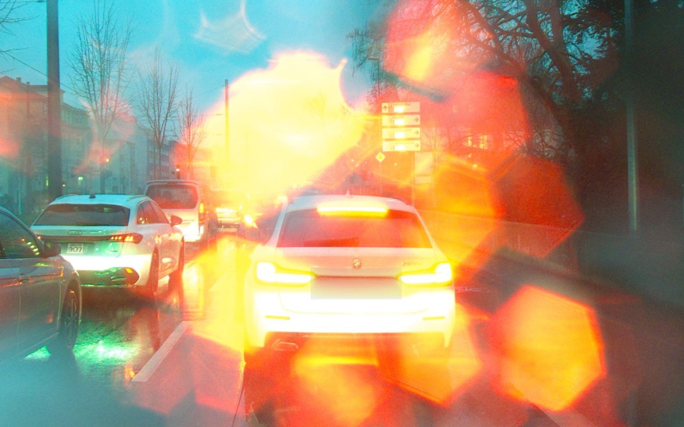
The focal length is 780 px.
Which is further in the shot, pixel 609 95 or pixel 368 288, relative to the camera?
pixel 609 95

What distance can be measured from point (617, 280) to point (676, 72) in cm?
459

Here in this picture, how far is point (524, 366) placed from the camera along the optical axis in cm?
621

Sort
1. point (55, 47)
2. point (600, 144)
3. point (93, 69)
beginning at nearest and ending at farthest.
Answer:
point (600, 144)
point (55, 47)
point (93, 69)

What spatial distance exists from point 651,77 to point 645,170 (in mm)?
1632

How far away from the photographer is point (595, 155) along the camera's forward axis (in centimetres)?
1567

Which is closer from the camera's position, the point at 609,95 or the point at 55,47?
the point at 609,95

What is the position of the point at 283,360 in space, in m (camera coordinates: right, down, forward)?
(-0.46, 1.09, 6.06)

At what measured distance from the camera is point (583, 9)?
14384 mm

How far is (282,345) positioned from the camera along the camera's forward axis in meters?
6.05

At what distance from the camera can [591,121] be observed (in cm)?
1508

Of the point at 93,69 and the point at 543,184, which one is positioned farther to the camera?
the point at 93,69

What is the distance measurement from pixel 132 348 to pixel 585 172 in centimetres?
1067

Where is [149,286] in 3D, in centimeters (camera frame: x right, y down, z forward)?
(-265, 95, 1062)

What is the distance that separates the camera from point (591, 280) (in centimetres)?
1264

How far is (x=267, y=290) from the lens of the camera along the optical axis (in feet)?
20.1

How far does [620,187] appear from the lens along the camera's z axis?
1492 centimetres

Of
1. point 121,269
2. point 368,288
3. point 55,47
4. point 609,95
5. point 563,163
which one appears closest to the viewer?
point 368,288

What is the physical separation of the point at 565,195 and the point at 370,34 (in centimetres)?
1885

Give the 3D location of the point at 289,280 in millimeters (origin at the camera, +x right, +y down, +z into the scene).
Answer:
(-414, 503, 6111)

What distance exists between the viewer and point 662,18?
1327 cm

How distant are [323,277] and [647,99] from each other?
32.3 feet

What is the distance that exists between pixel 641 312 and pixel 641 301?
0.15 metres
